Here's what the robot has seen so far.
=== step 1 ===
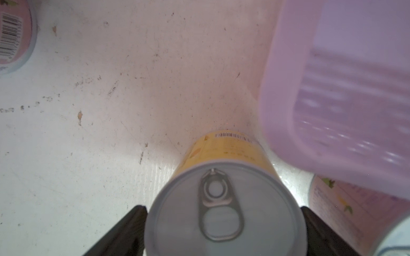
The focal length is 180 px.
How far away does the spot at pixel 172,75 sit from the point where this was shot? 13.4 cm.
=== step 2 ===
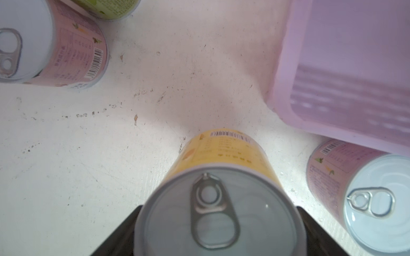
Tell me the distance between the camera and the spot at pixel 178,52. 18.5 cm.
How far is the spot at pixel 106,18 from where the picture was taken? 18.5 cm.
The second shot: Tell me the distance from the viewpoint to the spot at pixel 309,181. 18.0 cm.
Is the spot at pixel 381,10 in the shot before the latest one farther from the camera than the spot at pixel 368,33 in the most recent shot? No.
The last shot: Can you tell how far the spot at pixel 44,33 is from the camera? 13.7 cm.
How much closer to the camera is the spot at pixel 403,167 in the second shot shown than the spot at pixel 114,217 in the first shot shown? 4.5 cm.
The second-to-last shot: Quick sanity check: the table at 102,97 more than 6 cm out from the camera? Yes.
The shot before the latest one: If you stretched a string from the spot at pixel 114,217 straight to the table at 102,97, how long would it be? 9.5 cm.
